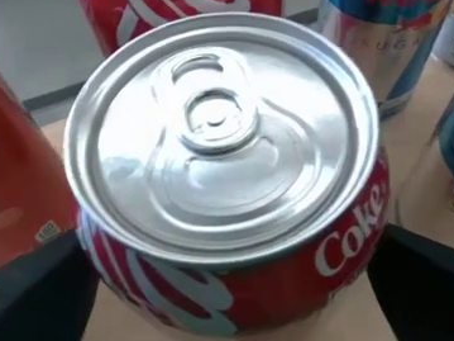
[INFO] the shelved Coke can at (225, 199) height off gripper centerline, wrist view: 2.9 centimeters up.
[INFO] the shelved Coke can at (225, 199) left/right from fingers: 0.7 centimeters left.
